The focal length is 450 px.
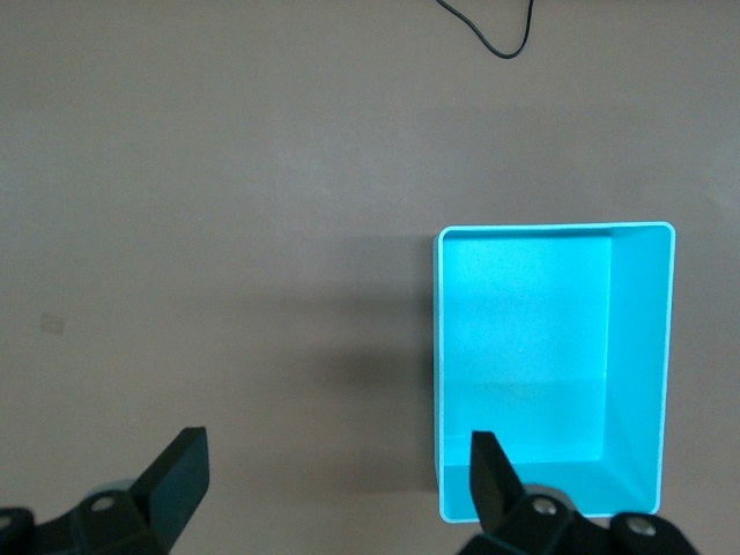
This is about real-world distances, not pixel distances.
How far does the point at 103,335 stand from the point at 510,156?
1.799 ft

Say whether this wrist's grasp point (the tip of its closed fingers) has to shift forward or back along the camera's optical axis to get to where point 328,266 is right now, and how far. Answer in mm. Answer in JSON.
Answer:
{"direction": "forward", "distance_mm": 385}

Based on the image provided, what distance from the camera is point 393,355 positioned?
1.841ft

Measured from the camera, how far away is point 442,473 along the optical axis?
0.513 meters

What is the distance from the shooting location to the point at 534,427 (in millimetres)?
573

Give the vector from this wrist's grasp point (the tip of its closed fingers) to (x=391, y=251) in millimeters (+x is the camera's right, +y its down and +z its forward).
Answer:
(33, -94, 385)

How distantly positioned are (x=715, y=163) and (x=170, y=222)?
66.9 cm

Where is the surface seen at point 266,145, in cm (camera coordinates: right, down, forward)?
(-12.7, -16.1, 53.4)

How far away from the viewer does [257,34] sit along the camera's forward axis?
522 millimetres

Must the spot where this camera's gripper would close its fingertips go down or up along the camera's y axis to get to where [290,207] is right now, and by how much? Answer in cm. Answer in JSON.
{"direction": "up", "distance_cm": 14.7}

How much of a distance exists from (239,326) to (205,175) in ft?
0.619

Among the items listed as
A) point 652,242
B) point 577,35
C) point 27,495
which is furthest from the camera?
point 27,495

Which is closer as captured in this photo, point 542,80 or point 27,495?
point 542,80

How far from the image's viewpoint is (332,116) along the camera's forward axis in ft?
1.745

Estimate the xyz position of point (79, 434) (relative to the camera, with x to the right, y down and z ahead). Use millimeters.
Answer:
(-376, 198, 567)

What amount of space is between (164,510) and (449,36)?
1.821 ft

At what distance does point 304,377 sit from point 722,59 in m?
0.635

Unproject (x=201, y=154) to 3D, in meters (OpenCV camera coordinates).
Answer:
(-0.205, -0.150, 0.534)

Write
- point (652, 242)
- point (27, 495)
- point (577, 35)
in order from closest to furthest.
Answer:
point (652, 242) < point (577, 35) < point (27, 495)

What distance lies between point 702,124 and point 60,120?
77.2 centimetres

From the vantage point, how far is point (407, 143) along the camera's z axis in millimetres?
536

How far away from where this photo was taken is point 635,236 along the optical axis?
50.3 cm

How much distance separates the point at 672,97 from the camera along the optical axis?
21.03 inches

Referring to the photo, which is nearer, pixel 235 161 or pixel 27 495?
pixel 235 161

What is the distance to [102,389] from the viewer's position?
1.841 ft

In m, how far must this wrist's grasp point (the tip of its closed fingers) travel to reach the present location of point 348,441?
0.434
